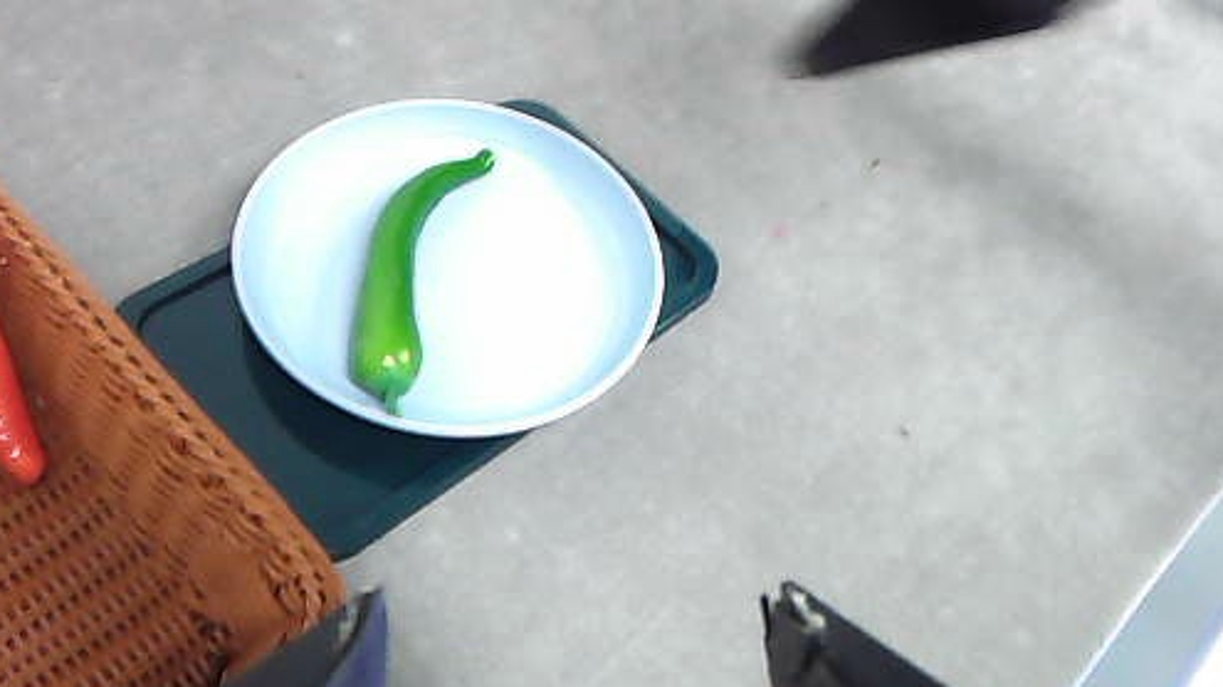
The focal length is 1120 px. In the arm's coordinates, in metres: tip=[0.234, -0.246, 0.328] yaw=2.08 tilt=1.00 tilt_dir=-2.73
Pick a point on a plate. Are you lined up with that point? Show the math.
Plate: pixel (539, 260)
Spot straight below the gripper: below the image
Offset right in the image ≈ 0.021 m
Offset up in the image ≈ 0.334 m
Image right, in the arm's axes = (cos(yaw), sin(yaw)) = (cos(2.08), sin(2.08)) = (-0.487, 0.873)
Image up, in the arm's axes = (-sin(yaw), cos(yaw)) = (-0.873, -0.487)
Move = offset right * image right + offset up * image up = 0.021 * (-0.487, 0.873) + 0.334 * (-0.873, -0.487) = (-0.302, -0.144) m
New position = tip + move = (0.234, -0.246) + (-0.302, -0.144) = (-0.068, -0.390) m
Distance to move = sqrt((-0.302)^2 + (-0.144)^2) = 0.335 m
Lined up (within 0.02 m)? 0.335 >= 0.02, so no
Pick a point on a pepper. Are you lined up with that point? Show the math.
Pepper: pixel (384, 352)
Spot straight below the gripper: below the image
Offset right in the image ≈ -0.049 m
Offset up in the image ≈ 0.252 m
Image right, in the arm's axes = (cos(yaw), sin(yaw)) = (cos(2.08), sin(2.08)) = (-0.487, 0.873)
Image up, in the arm's axes = (-sin(yaw), cos(yaw)) = (-0.873, -0.487)
Move = offset right * image right + offset up * image up = -0.049 * (-0.487, 0.873) + 0.252 * (-0.873, -0.487) = (-0.196, -0.166) m
New position = tip + move = (0.234, -0.246) + (-0.196, -0.166) = (0.038, -0.412) m
Distance to move = sqrt((-0.196)^2 + (-0.166)^2) = 0.257 m
Lined up (within 0.02 m)? 0.257 >= 0.02, so no
